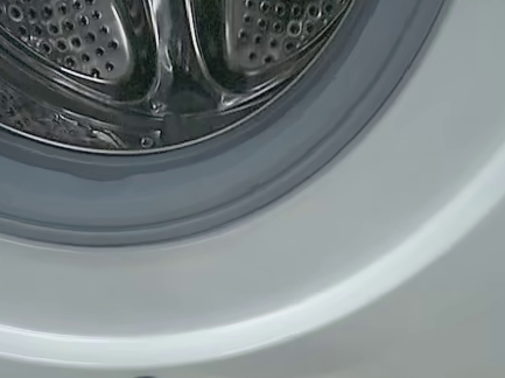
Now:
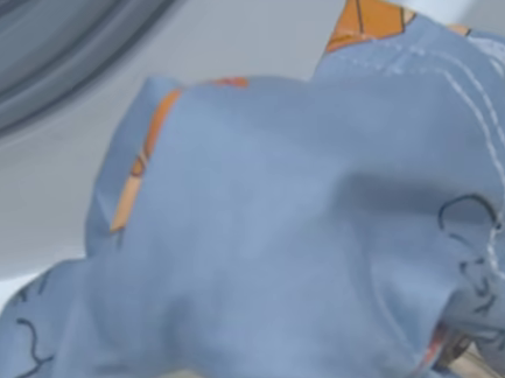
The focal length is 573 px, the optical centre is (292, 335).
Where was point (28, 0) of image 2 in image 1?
[205, 171]
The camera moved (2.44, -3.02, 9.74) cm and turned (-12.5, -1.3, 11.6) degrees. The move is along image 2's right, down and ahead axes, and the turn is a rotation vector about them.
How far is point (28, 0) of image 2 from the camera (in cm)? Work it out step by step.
In image 1: (205, 171)
Lens distortion: too large to triangulate
Depth by eye ≈ 18.6 cm
